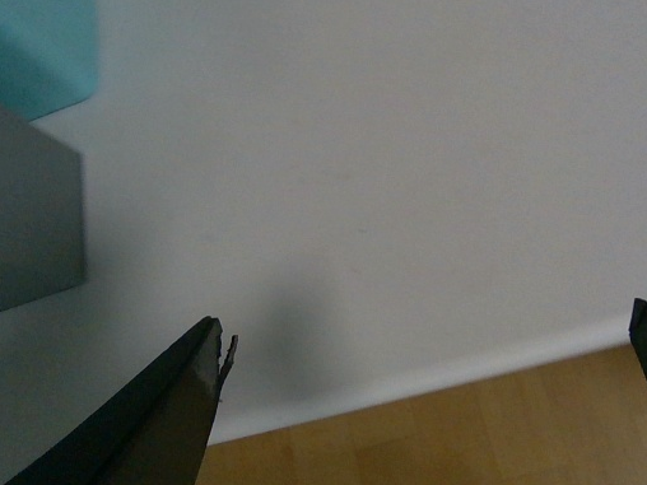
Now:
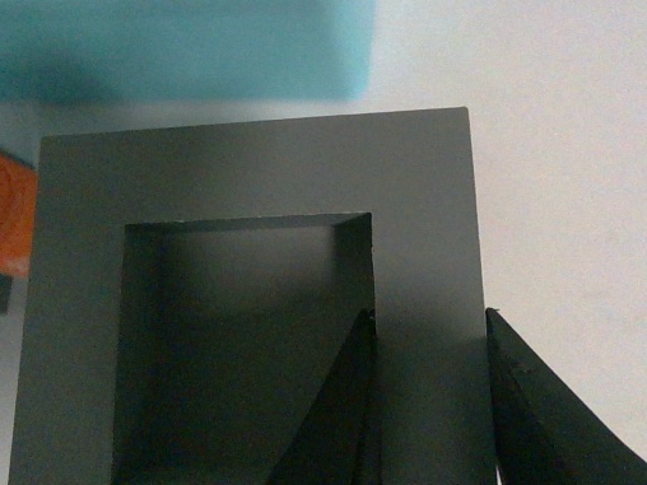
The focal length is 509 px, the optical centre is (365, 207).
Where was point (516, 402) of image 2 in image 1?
on the gripper
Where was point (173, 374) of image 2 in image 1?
out of view
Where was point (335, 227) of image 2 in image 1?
out of view
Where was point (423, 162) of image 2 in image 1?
out of view
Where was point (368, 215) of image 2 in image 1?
out of view
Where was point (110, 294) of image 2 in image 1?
out of view
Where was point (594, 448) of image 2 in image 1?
on the gripper
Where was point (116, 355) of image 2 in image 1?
out of view
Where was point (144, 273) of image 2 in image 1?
out of view
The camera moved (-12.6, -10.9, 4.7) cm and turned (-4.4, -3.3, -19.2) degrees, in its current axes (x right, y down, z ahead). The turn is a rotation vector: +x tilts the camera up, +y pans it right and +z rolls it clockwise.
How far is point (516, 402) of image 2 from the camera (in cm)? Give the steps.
In image 1: it moves with the camera, so can't triangulate
Estimated depth ~ 7.6 cm
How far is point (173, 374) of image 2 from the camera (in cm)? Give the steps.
In image 1: out of view, so can't triangulate
Estimated depth ~ 10.8 cm
